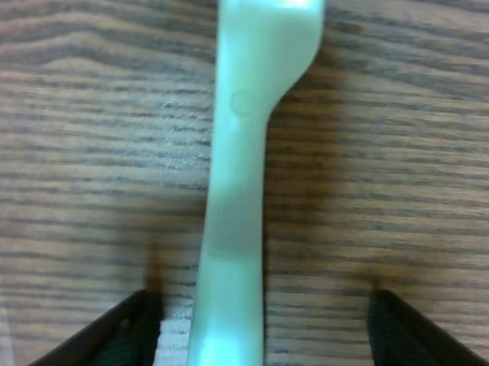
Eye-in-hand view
Q: Give the horizontal offset in the image from the fingertips to the pale green plastic utensil seen at x=241, y=184.
A: Left by 0.4 centimetres.
